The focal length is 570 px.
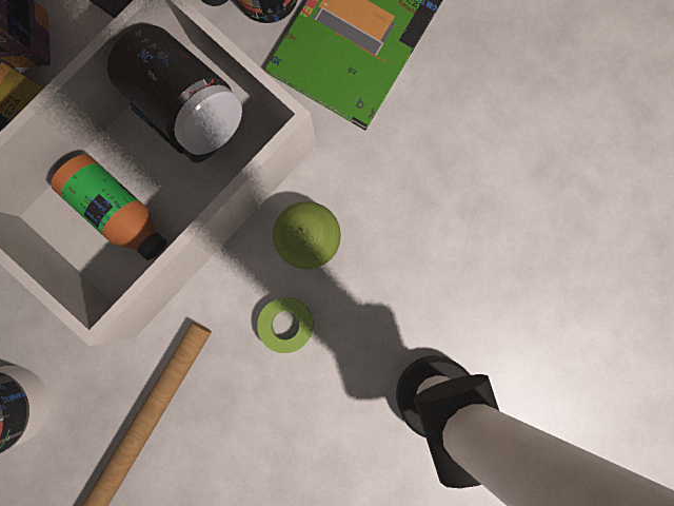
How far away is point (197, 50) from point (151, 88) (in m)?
0.175

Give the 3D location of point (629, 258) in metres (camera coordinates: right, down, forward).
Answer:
(0.348, 0.007, 0.655)

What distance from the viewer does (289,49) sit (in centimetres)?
66.4

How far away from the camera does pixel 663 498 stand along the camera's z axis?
8.61 inches

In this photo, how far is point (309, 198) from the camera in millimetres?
666

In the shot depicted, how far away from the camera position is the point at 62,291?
1.876ft

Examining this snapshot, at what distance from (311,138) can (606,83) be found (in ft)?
1.203

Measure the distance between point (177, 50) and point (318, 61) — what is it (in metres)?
0.179

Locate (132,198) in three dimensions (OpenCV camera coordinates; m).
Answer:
(-0.221, -0.059, 0.628)

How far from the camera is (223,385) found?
653mm

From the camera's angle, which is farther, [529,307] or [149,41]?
[529,307]

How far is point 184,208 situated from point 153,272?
14.1 centimetres

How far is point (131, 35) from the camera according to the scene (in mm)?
542

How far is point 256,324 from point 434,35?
0.403m

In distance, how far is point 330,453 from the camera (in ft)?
2.117

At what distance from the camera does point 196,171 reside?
2.188ft

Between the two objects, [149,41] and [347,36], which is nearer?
[149,41]

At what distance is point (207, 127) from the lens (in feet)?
1.766

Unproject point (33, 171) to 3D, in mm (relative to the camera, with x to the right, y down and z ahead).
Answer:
(-321, -86, 622)

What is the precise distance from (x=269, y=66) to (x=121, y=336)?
0.340m
